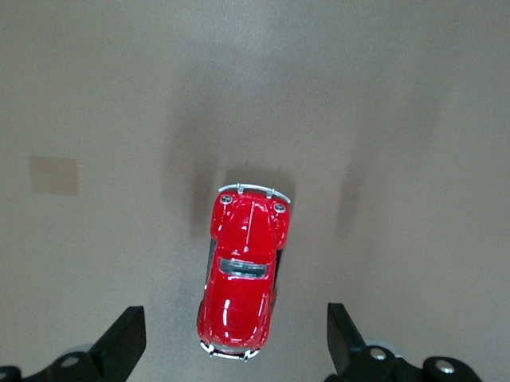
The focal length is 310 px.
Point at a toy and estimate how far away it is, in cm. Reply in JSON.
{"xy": [250, 220], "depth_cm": 17.4}
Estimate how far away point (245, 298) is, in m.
0.174
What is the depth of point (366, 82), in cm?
18.0
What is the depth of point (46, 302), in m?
0.210
